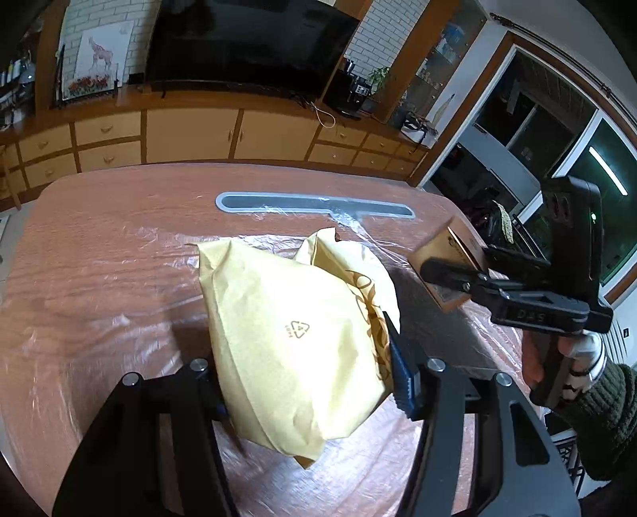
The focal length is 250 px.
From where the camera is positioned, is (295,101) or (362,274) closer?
(362,274)

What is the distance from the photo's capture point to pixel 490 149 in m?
2.73

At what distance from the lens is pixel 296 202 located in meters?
0.26

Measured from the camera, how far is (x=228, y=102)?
1.13 m

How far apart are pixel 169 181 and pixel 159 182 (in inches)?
0.43

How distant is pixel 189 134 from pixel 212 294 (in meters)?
1.51

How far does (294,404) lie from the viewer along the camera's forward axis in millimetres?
63

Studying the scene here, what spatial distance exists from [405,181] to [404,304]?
272.7 cm

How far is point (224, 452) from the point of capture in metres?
0.10

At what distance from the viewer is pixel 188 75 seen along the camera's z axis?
977mm

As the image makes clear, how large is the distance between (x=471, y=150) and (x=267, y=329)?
417.5cm

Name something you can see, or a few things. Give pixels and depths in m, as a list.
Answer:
- table [120,259]: 0.141 m
- yellow paper bag [287,334]: 0.068 m

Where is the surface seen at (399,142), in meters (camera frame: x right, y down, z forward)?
(0.789, -1.112, 2.020)

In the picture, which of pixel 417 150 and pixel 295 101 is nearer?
pixel 295 101

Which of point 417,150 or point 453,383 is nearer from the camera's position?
point 453,383

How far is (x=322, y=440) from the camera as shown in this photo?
2.42 inches

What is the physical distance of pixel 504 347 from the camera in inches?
9.85

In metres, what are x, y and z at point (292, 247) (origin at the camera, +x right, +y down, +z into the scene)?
(-0.021, -0.011, 0.216)
